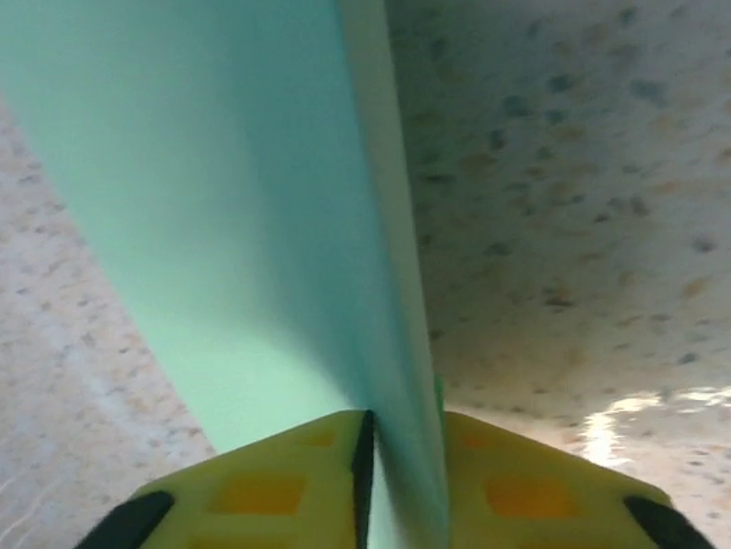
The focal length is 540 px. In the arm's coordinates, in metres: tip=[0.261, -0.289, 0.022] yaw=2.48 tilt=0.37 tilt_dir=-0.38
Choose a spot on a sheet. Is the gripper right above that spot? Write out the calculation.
Sheet: pixel (225, 157)
Where the gripper would land: (397, 436)
Error right in the image ≈ -0.033 m
Error up in the image ≈ 0.044 m
Image right, in the arm's axes = (cos(yaw), sin(yaw)) = (cos(2.48), sin(2.48)) = (-0.789, 0.614)
Image up, in the arm's axes = (-sin(yaw), cos(yaw)) = (-0.614, -0.789)
Move = error right · image right + error up · image up = -0.033 · (-0.789, 0.614) + 0.044 · (-0.614, -0.789) = (-0.001, -0.055) m
New position = tip + move = (0.261, -0.289) + (-0.001, -0.055) = (0.260, -0.344) m
Distance to move = √((-0.001)² + (-0.055)²) = 0.055 m
Lined up (within 0.02 m)? 0.055 ≥ 0.02, so no
